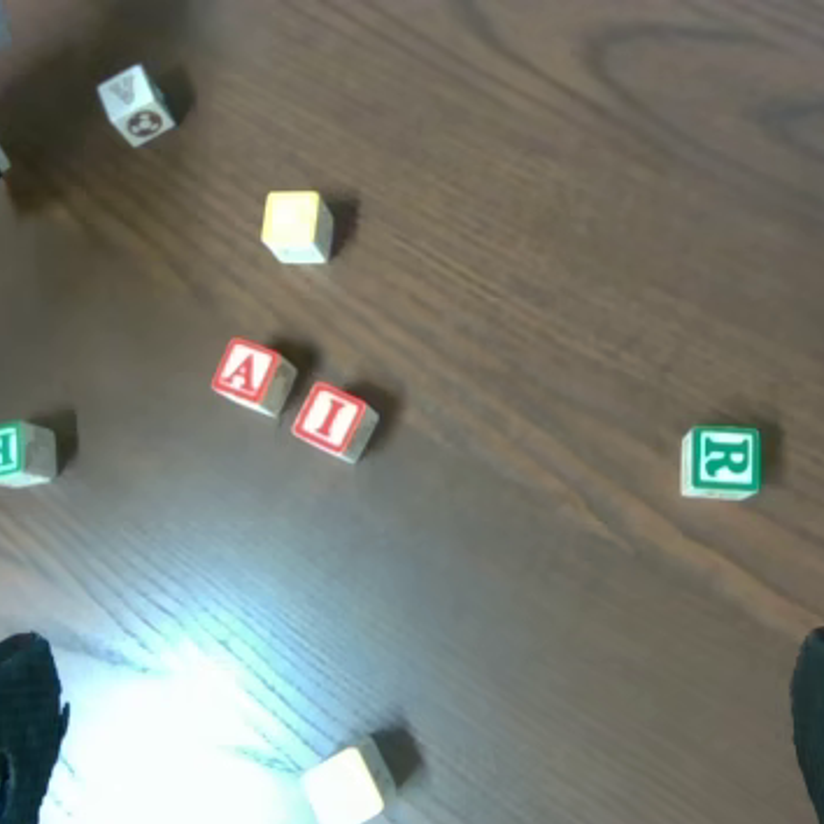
Q1. Does a tool sliding straight from the green cube @ column 15, row 455 to the block @ column 718, row 452 move toward the image's right edge?
a. yes
b. no
A1. a

Q2. To back away from the block @ column 718, row 452, should the gripper move toward the right or left side of the image?
a. left
b. right
A2. a

Q3. To slide the green cube @ column 15, row 455 toward the centre of the photo, which side of it should you push on, right or left?
a. left
b. right
A3. a

